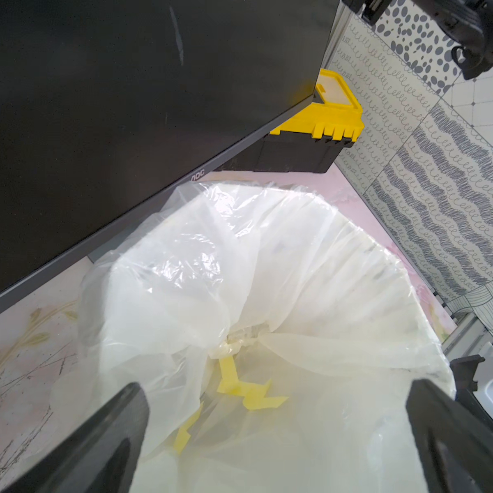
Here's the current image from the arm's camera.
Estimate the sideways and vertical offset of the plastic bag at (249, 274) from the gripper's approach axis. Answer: 2.5 centimeters left, 4.0 centimeters down
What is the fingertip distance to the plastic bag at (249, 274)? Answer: 14.0 centimeters
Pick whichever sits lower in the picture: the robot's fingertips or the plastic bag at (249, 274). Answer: the robot's fingertips
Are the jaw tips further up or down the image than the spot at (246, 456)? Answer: up
